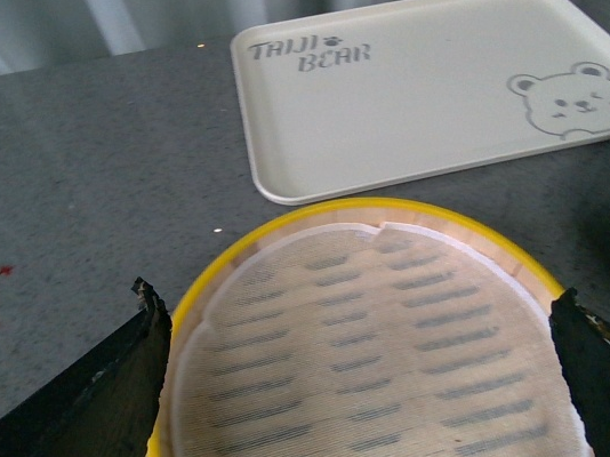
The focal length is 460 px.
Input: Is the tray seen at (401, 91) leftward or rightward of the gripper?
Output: right
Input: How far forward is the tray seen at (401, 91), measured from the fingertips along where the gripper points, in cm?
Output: ~38.9 centimeters
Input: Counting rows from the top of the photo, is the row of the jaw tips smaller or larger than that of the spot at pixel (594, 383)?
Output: smaller
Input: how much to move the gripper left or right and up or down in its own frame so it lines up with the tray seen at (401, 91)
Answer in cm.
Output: 7.9 centimeters right, 5.0 centimeters down
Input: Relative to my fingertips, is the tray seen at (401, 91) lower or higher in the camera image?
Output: higher
